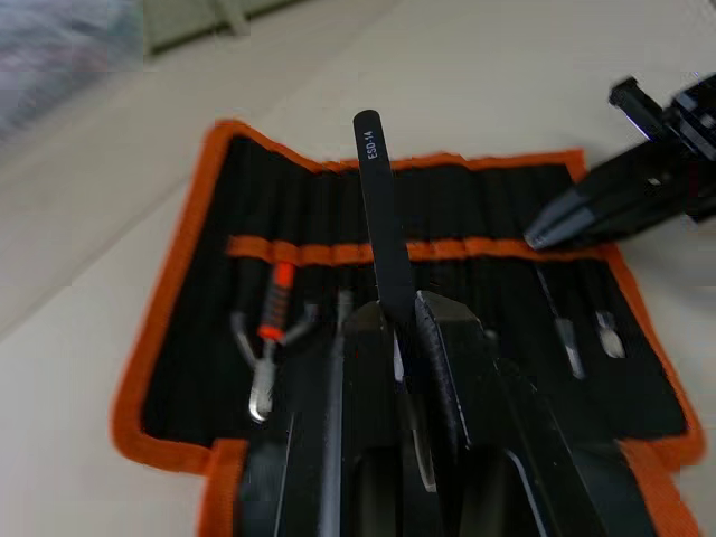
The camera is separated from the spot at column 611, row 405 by 6.6 inches.
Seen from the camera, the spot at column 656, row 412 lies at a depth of 6.5 inches.
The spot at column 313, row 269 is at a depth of 8.4 inches.
